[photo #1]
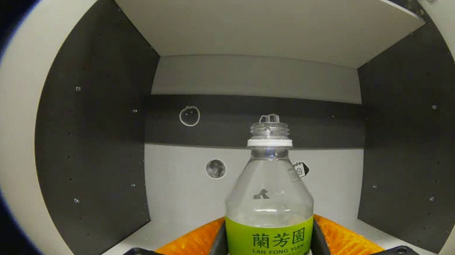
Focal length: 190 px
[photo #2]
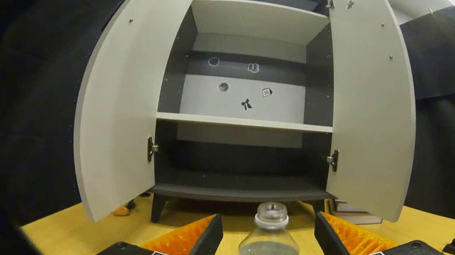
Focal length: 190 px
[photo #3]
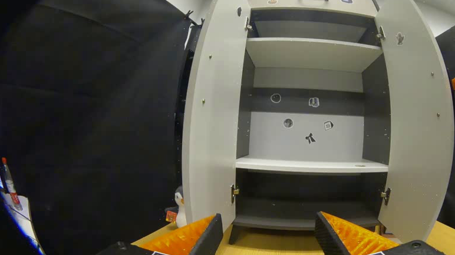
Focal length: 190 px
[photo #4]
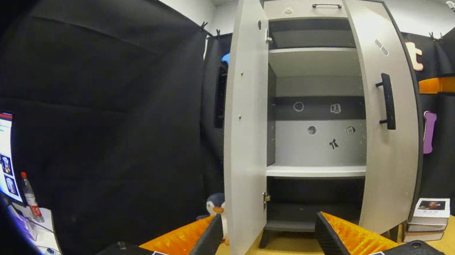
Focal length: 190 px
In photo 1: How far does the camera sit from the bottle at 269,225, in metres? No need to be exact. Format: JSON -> {"estimate_m": 0.09}
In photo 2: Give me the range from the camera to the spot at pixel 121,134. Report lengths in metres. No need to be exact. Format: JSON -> {"estimate_m": 0.28}
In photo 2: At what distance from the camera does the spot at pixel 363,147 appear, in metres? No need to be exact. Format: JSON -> {"estimate_m": 0.30}
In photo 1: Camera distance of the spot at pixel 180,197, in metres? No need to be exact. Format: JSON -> {"estimate_m": 0.33}
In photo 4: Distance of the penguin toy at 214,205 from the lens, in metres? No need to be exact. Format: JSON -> {"estimate_m": 0.61}
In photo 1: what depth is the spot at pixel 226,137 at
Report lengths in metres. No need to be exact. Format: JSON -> {"estimate_m": 0.34}
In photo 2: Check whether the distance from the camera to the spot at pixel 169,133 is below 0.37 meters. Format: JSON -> {"estimate": false}
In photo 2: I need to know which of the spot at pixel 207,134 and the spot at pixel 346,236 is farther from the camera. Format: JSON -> {"estimate": "spot at pixel 207,134"}
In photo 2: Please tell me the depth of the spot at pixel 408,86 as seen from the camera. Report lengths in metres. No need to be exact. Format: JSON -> {"estimate_m": 0.19}
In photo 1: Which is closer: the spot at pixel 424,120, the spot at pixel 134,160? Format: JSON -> {"estimate": "spot at pixel 424,120"}
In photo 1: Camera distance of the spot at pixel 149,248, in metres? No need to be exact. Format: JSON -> {"estimate_m": 0.24}
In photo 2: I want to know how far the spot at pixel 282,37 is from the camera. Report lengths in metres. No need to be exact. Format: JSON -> {"estimate_m": 0.65}
